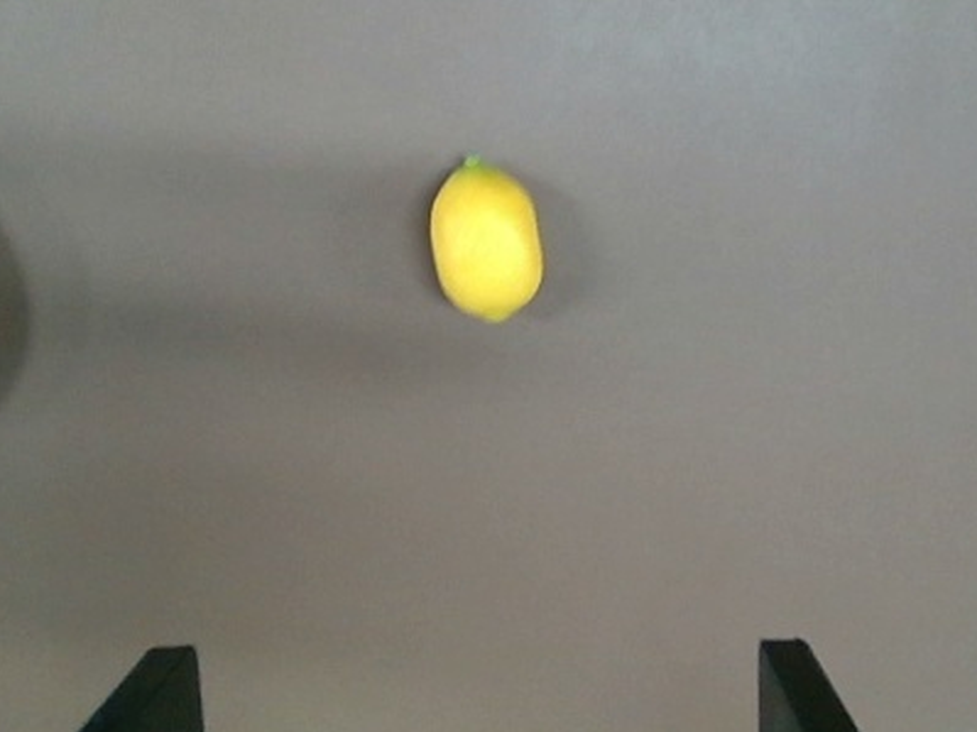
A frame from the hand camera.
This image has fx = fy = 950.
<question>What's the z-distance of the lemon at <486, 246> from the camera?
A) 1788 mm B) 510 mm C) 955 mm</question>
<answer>B</answer>
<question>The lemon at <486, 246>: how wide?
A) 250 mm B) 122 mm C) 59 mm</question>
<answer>C</answer>
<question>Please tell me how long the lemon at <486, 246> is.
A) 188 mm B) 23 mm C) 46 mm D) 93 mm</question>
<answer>D</answer>
